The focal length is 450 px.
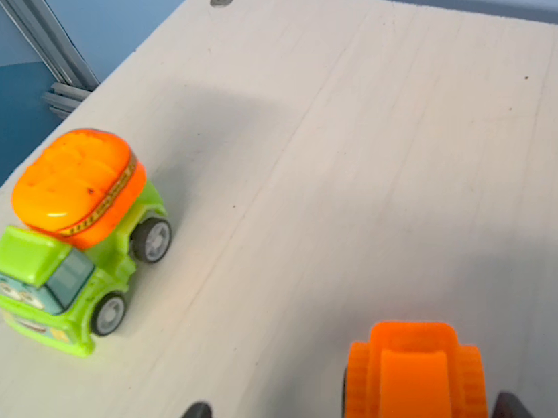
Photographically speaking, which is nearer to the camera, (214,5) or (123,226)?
(123,226)

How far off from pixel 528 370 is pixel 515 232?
0.036 m

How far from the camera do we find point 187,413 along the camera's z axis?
0.309ft

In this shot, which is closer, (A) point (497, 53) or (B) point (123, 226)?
(B) point (123, 226)

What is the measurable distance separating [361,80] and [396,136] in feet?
0.101

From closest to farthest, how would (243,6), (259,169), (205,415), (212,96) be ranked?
(205,415) < (259,169) < (212,96) < (243,6)

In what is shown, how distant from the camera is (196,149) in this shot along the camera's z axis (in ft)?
0.551

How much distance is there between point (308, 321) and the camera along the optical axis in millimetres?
123

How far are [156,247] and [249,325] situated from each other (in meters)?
0.037

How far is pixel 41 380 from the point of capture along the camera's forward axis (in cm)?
13.4

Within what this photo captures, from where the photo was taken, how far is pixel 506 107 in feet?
0.478

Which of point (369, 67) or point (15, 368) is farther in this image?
point (369, 67)

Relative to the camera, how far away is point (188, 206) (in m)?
0.154

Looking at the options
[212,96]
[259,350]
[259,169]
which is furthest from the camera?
[212,96]

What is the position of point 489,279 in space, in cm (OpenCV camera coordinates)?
(5.7, 1.7, 11.7)

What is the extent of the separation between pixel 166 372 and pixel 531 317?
0.309 feet

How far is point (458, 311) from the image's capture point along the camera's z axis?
0.375 feet

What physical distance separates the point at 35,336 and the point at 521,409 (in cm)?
12.1

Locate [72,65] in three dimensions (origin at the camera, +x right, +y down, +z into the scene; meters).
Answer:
(-0.265, -0.181, 0.622)

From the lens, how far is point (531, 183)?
128mm

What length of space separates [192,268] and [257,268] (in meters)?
0.020

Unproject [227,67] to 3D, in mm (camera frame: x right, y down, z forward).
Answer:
(-20, -56, 189)

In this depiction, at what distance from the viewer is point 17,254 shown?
11.9 centimetres
